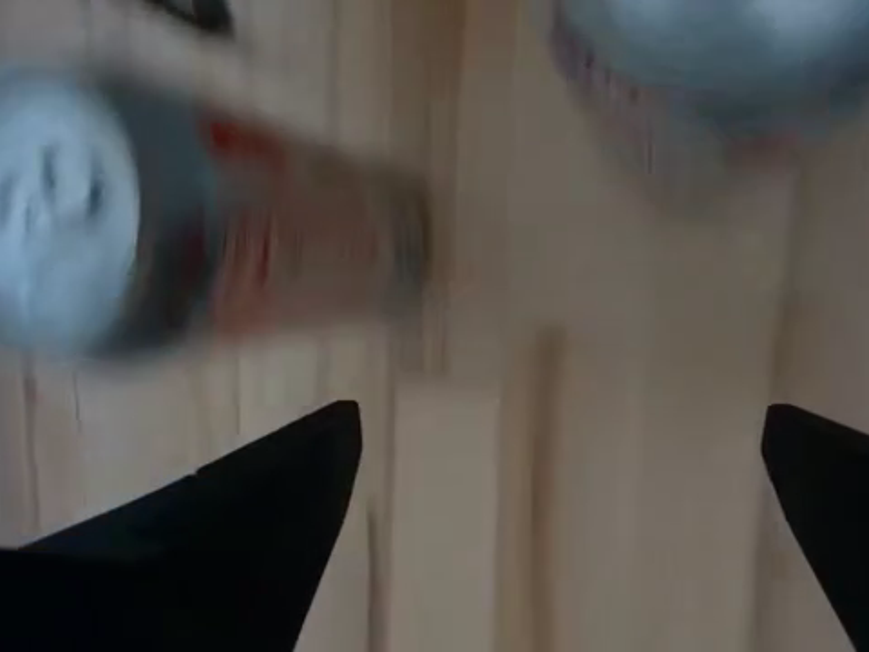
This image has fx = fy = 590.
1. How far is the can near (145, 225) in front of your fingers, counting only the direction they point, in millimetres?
approximately 7 mm
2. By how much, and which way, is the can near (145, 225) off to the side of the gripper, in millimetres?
76 mm to the left
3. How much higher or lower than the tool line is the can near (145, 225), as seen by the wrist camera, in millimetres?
38 mm up
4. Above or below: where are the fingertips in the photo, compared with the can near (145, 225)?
below
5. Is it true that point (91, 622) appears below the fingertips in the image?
yes
